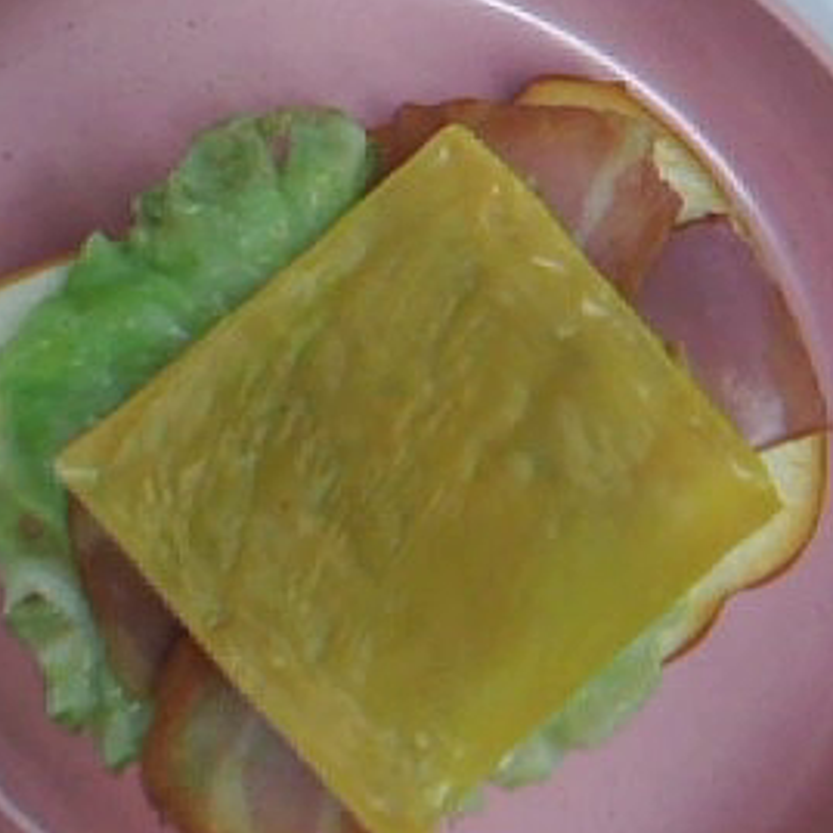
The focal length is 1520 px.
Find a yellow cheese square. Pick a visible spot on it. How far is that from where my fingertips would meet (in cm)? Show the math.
Where the fingertips would meet: at (309, 822), depth ≈ 12.1 cm
Yellow cheese square: at (428, 475), depth ≈ 22.9 cm
Forward = object depth - fingertip depth = 22.9 - 12.1 = 10.8 cm
Right of the fingertips ≈ 1.8 cm
Down from the fingertips ≈ -2.4 cm
Total distance = sqrt(forward^2 + right^2 + down^2) = sqrt(10.8^2 + 1.8^2 + (-2.4)^2) = 11.2 cm
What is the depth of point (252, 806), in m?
0.232
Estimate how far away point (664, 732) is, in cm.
26.9
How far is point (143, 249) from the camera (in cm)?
24.3
